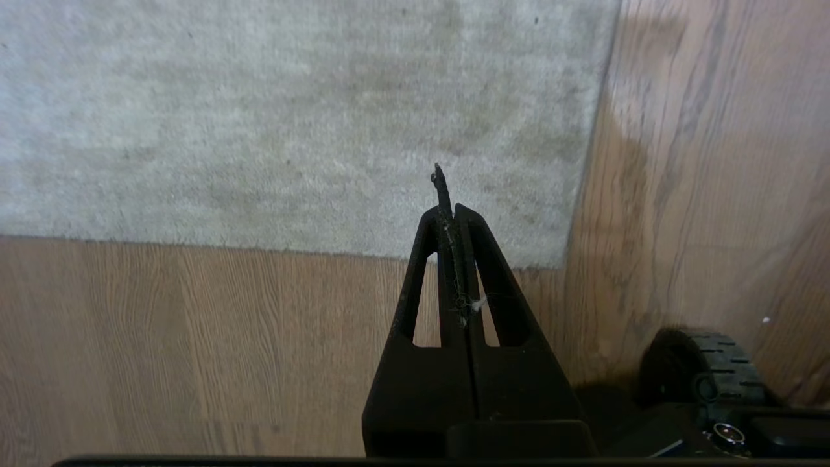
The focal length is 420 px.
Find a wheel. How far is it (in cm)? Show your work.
Location: (698, 368)
Edge pixels: (640, 367), (754, 366)
Apparent size = √((754 - 640)² + (367 - 366)²) = 114 px
Physical size ≈ 12.9 cm
Distance from the camera = focal length · physical size / apparent size = 420 · 12.9 / 114 = 47.5 cm
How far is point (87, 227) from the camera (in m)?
0.527
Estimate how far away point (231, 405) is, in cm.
62.0
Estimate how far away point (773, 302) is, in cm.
53.7
